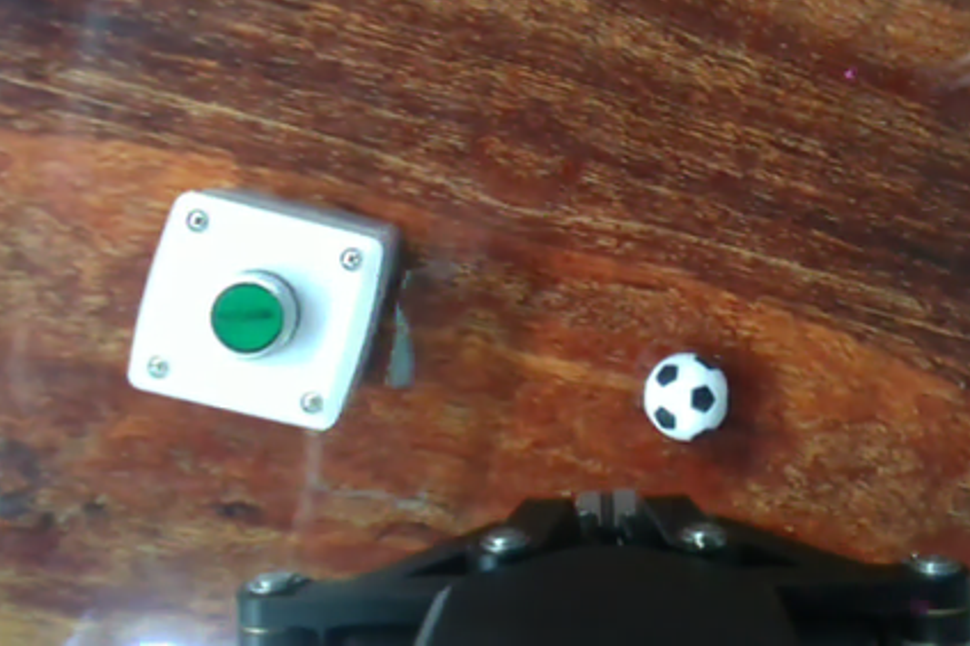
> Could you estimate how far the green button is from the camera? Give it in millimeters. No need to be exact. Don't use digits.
Three hundred forty-two millimetres
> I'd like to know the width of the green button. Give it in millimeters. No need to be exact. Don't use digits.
Twenty-four millimetres
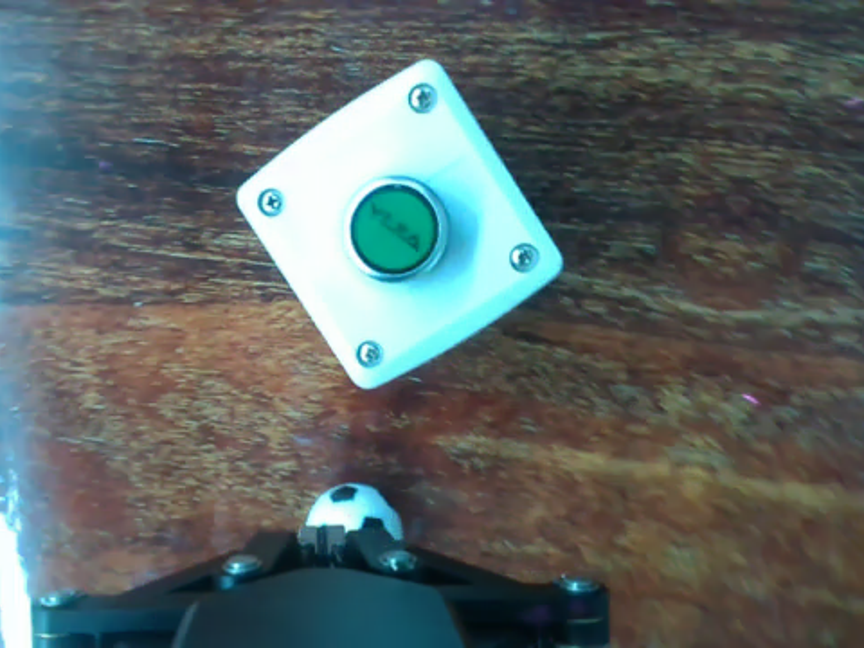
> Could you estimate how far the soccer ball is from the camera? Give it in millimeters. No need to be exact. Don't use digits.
Two hundred eighty-seven millimetres
